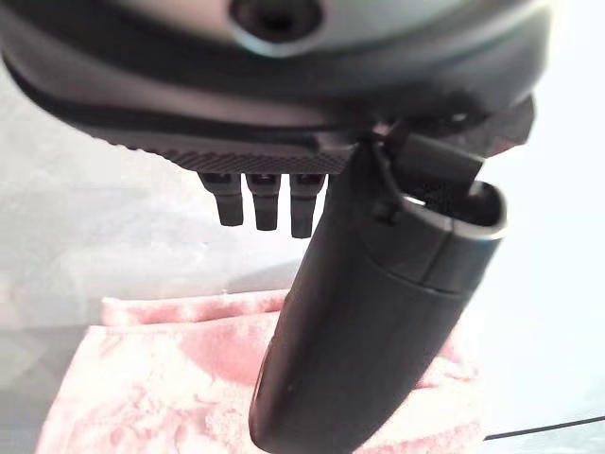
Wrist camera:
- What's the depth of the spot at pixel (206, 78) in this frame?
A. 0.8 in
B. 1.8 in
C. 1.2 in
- B
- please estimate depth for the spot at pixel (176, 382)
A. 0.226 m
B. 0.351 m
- A
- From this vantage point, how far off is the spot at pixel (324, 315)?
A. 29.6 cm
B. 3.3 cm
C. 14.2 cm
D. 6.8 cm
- D
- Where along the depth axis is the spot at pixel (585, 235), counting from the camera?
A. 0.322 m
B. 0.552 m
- A
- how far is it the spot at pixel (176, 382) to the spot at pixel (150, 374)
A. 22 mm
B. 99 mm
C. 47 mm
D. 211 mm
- A
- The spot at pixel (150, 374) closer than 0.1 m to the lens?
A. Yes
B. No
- B
